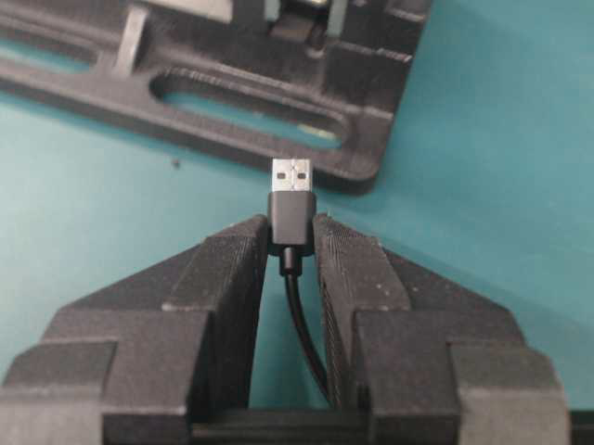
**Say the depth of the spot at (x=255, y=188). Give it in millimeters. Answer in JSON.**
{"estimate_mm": 205}

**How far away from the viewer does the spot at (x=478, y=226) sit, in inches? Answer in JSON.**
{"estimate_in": 8.1}

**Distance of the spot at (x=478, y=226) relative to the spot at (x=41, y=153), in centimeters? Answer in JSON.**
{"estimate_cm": 15.0}

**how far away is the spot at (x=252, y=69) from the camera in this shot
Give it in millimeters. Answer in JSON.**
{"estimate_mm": 219}

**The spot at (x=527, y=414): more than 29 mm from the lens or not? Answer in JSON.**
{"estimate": true}

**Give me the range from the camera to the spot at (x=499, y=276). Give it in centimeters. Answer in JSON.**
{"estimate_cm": 19.4}

